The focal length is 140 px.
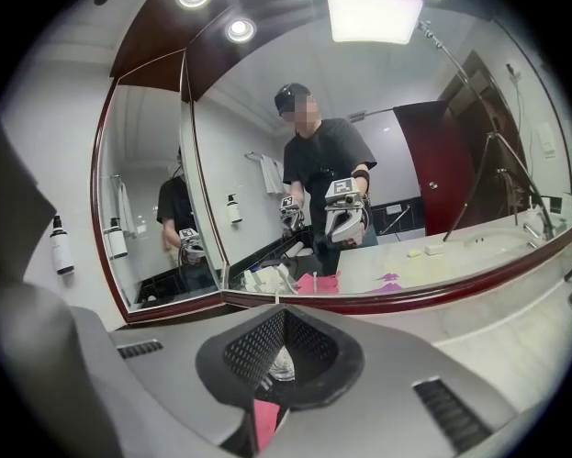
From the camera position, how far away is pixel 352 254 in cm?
68.2

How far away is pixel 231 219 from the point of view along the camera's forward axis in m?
0.751

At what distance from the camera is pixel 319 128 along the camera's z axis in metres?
0.636

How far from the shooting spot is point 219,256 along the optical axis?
680mm

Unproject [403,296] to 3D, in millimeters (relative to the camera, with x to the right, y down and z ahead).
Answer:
(171, 97, 152)

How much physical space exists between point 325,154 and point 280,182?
0.714 metres

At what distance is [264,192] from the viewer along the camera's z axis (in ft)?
3.840

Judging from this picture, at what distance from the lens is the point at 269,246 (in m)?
1.084

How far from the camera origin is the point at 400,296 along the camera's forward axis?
15.4 centimetres

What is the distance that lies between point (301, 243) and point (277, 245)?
0.434m

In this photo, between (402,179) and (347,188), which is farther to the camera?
(402,179)

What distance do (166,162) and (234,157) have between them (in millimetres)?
1224

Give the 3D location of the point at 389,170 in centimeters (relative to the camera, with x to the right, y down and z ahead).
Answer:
(155.2, -89.0, 170.9)

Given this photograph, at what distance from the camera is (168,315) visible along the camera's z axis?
28.9 cm

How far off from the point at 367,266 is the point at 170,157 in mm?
2179

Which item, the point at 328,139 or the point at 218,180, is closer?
the point at 328,139

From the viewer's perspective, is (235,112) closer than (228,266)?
No
